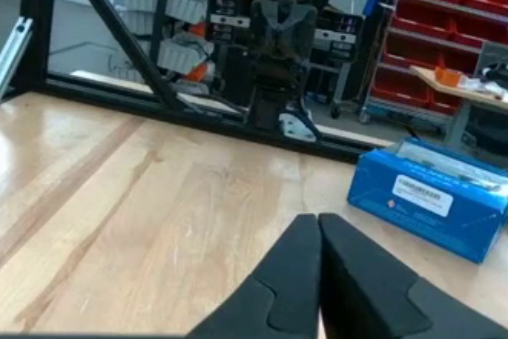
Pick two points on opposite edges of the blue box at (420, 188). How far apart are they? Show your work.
Real span ≈ 16.7 cm
Edge pixels: (357, 163), (504, 222)
Span in pixels = sqrt((504 - 357)^2 + (222 - 163)^2) = 158 px
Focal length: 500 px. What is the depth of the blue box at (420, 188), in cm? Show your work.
Distance = focal length * real span / span in pixels = 500 * 16.7 / 158 = 52.8 cm
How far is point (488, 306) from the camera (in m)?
0.451
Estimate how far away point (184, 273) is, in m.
0.395
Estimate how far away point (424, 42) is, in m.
3.695
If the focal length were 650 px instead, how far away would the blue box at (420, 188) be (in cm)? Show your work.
Distance = focal length * real span / span in pixels = 650 * 16.7 / 158 = 68.7 cm
